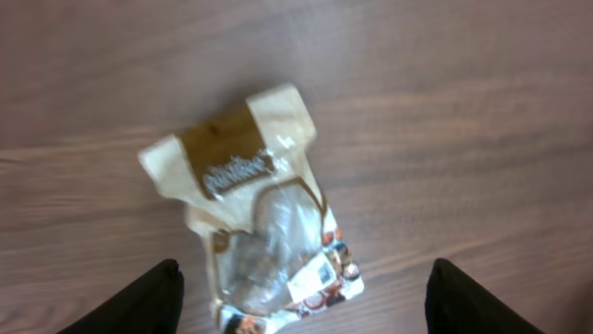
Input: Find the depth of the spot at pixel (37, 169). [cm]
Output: 29.5cm
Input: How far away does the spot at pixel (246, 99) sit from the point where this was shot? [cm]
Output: 29.9cm
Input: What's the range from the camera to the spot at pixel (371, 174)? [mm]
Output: 326mm
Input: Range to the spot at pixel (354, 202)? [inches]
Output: 13.0in
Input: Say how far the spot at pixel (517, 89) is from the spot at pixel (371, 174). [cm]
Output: 16.2cm
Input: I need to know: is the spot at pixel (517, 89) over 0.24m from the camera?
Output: yep
